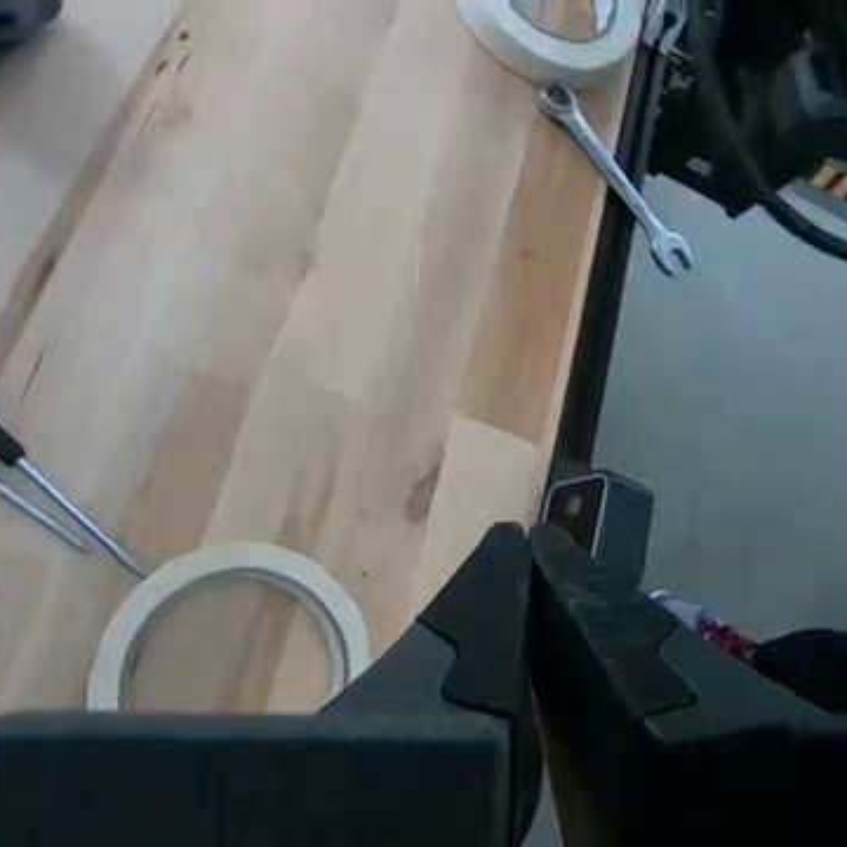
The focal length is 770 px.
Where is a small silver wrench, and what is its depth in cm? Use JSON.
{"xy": [558, 102], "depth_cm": 42.7}
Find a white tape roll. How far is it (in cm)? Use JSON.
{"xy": [537, 55], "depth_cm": 41.0}
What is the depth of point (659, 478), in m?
1.37
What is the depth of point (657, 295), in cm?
147.1
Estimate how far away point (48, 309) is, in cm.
29.7
